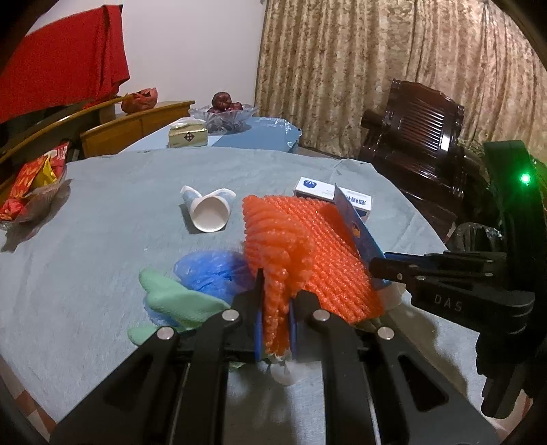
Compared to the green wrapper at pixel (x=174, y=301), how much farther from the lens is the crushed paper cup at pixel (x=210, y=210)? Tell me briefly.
I'd say 14.9 cm.

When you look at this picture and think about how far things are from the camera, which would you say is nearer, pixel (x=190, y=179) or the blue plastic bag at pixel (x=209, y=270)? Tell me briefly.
The closer one is the blue plastic bag at pixel (x=209, y=270).

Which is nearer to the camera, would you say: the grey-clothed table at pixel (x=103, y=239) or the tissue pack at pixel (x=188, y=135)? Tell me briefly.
The nearer one is the grey-clothed table.

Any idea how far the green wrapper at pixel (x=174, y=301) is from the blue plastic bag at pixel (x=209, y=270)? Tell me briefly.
~5.9 cm

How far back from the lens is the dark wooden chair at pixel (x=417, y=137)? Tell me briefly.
Its depth is about 135.6 cm.

